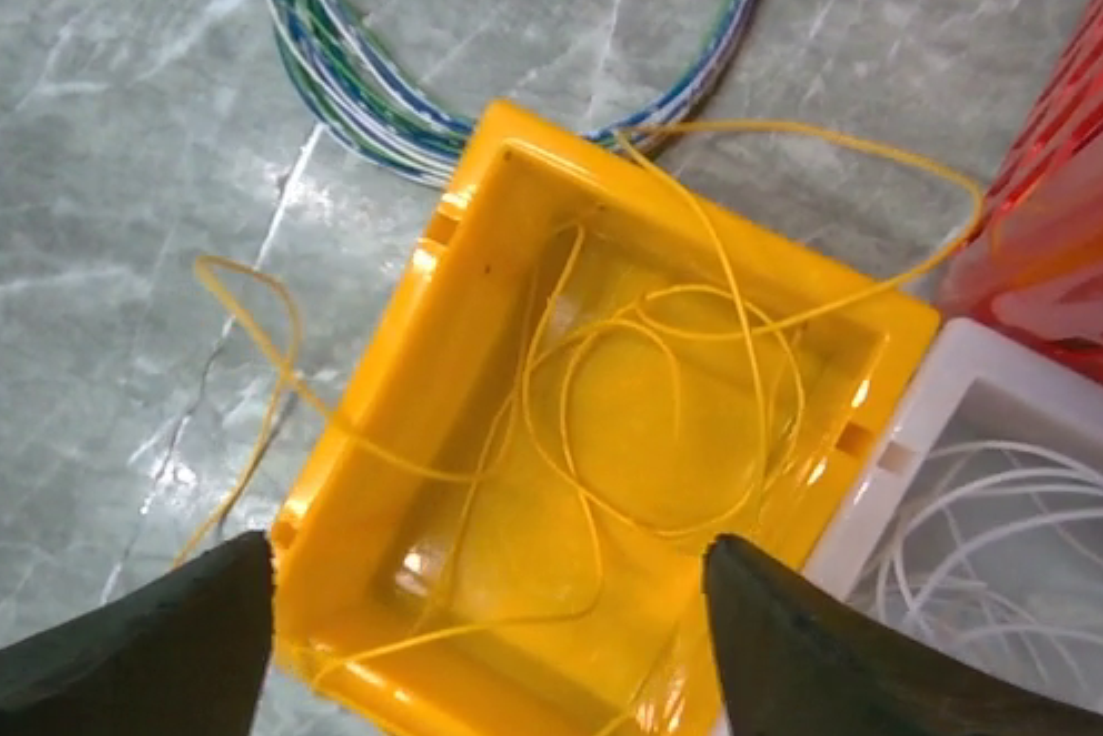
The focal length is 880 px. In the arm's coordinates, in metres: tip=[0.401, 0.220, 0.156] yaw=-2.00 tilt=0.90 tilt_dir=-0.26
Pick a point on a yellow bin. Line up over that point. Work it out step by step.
Yellow bin: pixel (574, 585)
Spot straight below the gripper: (597, 504)
Offset right in the picture: about -0.007 m
Offset up in the picture: about -0.027 m
Picture right, in the arm's axes = (cos(yaw), sin(yaw)) = (cos(-2.00), sin(-2.00)) = (-0.416, -0.909)
Picture up, in the arm's axes = (-sin(yaw), cos(yaw)) = (0.909, -0.416)
Move = offset right * picture right + offset up * picture up = -0.007 * (-0.416, -0.909) + (-0.027) * (0.909, -0.416) = (-0.022, 0.018) m
Target = tip + move = (0.401, 0.220) + (-0.022, 0.018) = (0.379, 0.238) m
Length of the move = sqrt((-0.022)^2 + 0.018^2) = 0.028 m
Lined up before moving (within 0.02 m)? 0.028 >= 0.02, so no
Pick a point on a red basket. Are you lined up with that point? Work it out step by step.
Red basket: pixel (1088, 263)
Spot straight below the gripper: (597, 504)
Offset right in the picture: about 0.092 m
Offset up in the picture: about 0.046 m
Picture right, in the arm's axes = (cos(yaw), sin(yaw)) = (cos(-2.00), sin(-2.00)) = (-0.416, -0.909)
Picture up, in the arm's axes = (-sin(yaw), cos(yaw)) = (0.909, -0.416)
Move = offset right * picture right + offset up * picture up = 0.092 * (-0.416, -0.909) + 0.046 * (0.909, -0.416) = (0.004, -0.103) m
Target = tip + move = (0.401, 0.220) + (0.004, -0.103) = (0.405, 0.117) m
Length of the move = sqrt(0.004^2 + (-0.103)^2) = 0.103 m
Lined up (within 0.02 m)? 0.103 >= 0.02, so no
